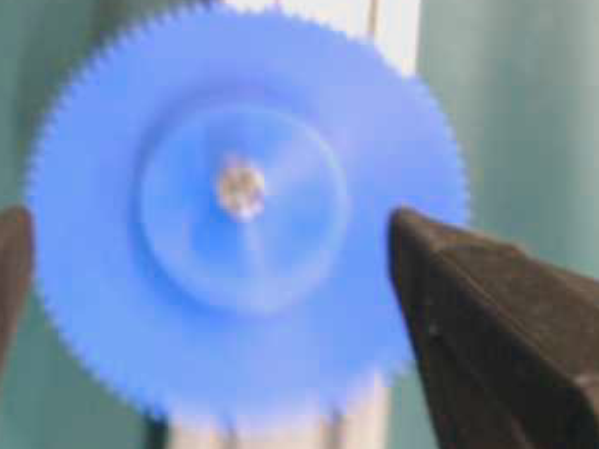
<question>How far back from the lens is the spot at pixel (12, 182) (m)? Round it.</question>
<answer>0.35</answer>
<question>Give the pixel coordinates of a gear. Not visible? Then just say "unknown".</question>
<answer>(246, 211)</answer>
